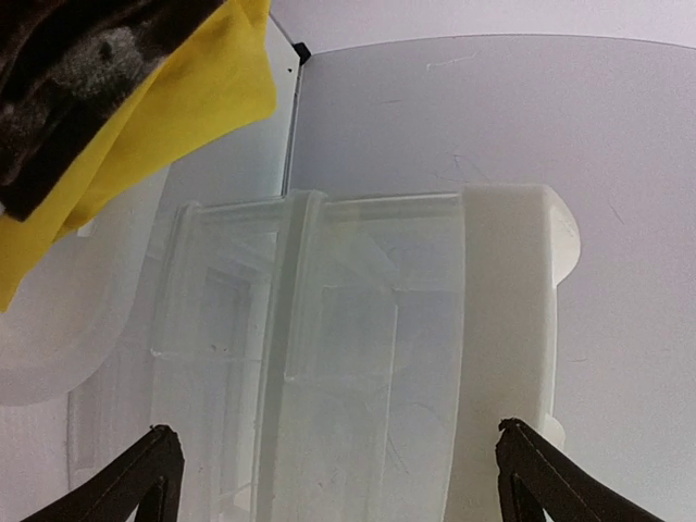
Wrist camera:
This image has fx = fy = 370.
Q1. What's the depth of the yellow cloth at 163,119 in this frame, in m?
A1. 0.089 m

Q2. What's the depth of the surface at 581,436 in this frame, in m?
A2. 0.307 m

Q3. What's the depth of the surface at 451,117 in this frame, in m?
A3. 0.404 m

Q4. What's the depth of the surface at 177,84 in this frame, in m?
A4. 0.089 m

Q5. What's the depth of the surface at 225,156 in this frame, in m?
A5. 0.308 m

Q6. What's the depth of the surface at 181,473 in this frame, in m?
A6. 0.093 m

